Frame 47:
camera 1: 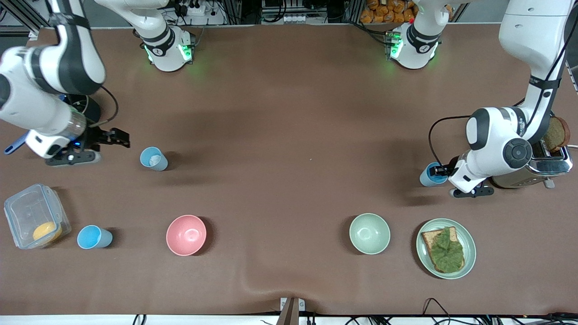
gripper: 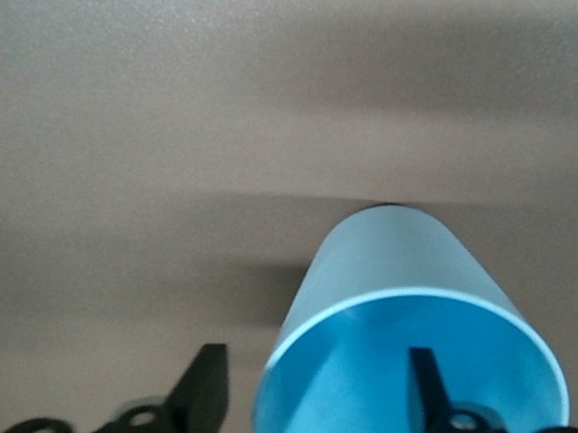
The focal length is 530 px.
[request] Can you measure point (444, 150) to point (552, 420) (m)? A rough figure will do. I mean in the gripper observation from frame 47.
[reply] I'd say 0.09 meters.
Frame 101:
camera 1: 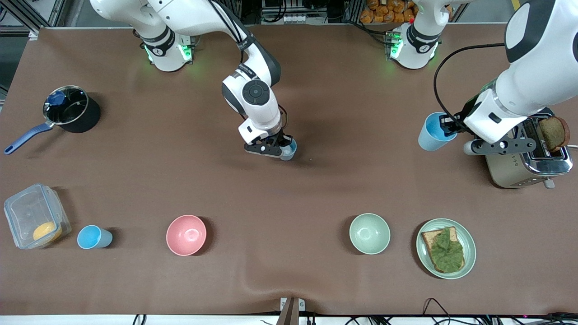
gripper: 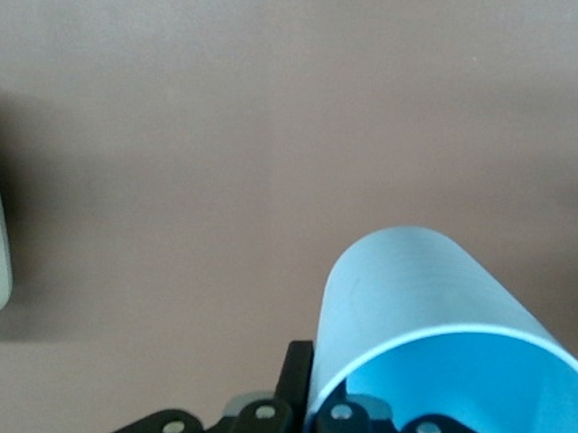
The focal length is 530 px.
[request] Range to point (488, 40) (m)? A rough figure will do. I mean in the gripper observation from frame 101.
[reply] Maybe 0.47 meters.
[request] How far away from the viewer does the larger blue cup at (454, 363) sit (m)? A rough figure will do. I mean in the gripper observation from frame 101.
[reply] Looks like 0.18 meters.
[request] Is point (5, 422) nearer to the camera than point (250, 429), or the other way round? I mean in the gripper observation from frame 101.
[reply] Point (250, 429) is nearer the lens.
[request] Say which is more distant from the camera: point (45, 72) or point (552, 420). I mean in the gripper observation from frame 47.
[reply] Point (45, 72) is further away.
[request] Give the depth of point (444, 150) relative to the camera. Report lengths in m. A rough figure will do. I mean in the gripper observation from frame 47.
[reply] That's 0.18 meters.
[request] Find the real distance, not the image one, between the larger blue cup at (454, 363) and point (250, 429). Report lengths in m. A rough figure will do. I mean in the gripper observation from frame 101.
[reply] About 0.09 meters.
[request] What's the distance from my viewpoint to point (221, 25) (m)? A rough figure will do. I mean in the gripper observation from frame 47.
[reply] I'd estimate 0.18 meters.
